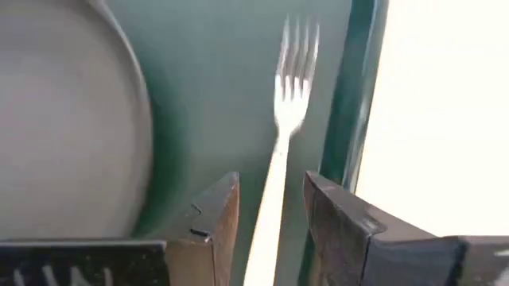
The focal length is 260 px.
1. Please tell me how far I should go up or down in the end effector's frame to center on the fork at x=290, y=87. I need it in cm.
Up: 3.1 centimeters.
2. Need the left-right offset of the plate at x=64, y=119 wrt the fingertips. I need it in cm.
Left: 15.4 centimeters.
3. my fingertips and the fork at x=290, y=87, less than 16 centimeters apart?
Yep.
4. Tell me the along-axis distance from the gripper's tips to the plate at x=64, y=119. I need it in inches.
3.5 inches.
